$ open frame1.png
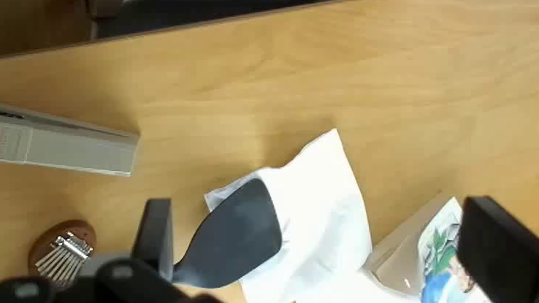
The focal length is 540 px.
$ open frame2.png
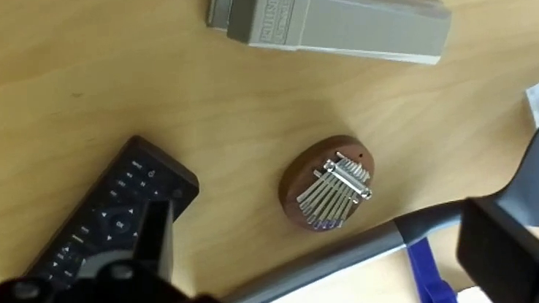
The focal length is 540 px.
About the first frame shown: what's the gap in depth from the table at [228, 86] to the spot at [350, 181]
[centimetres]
8.2
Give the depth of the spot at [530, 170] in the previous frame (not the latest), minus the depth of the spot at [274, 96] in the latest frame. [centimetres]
35.2
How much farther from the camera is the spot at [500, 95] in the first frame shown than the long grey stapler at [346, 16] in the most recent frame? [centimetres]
36.3
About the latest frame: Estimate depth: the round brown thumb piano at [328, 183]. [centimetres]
35.6
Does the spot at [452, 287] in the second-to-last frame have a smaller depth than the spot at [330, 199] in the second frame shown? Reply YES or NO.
NO
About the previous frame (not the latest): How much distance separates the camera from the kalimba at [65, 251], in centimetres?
48.0
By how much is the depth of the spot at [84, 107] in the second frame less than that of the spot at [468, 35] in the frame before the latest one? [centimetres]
28.1
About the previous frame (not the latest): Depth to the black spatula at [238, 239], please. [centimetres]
54.9
